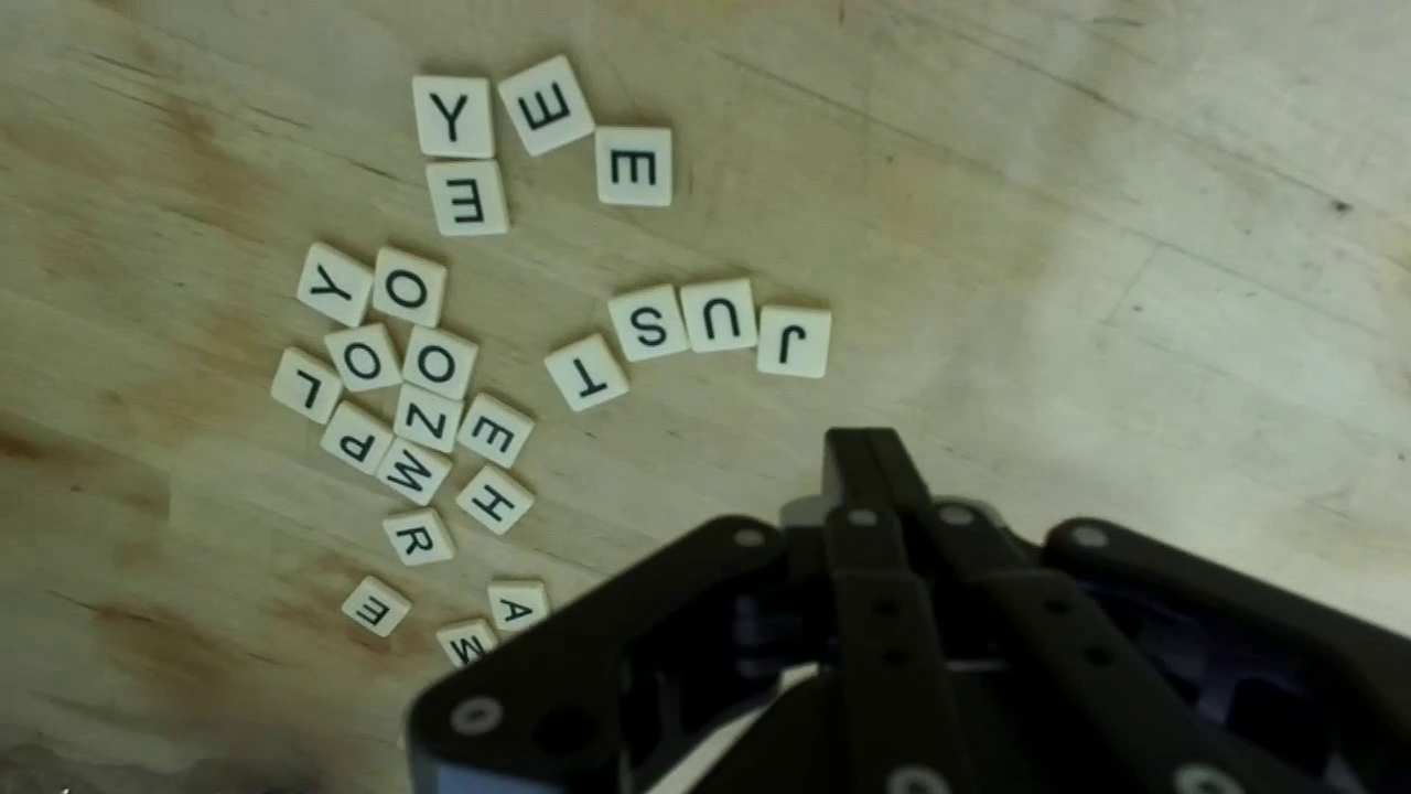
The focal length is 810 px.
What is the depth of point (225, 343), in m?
0.244
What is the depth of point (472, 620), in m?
0.282
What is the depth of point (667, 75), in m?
0.193
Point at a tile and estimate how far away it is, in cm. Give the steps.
Position in the image: (541, 95)
Edges: (512, 120), (581, 91)
Span in the image = √((581 − 512)² + (120 − 91)²) = 75 px
True span ≈ 1.9 cm
Distance from the camera = focal length × true span / span in the image = 810 × 1.9 / 75 = 20.5 cm
